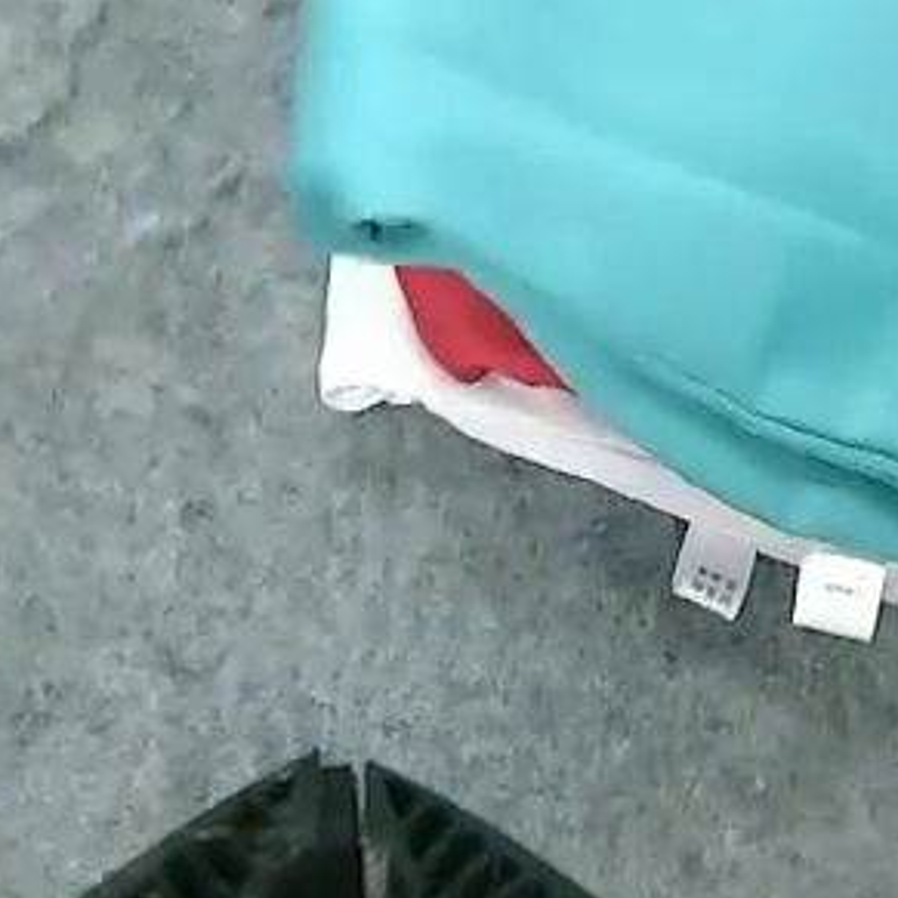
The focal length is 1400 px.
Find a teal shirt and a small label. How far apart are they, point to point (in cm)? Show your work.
Teal shirt: at (874, 195), depth ~ 22.3 cm
Small label: at (840, 590), depth ~ 23.5 cm
Difference across the image ~ 6.3 cm
Depth difference = 23.5 - 22.3 = 1.2 cm
Straight-line distance = sqrt(difference across the image**2 + depth difference**2) = sqrt(6.3**2 + 1.2**2) = 6.4 cm
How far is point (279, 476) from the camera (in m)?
0.257
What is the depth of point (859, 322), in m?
0.222
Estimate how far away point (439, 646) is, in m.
0.262
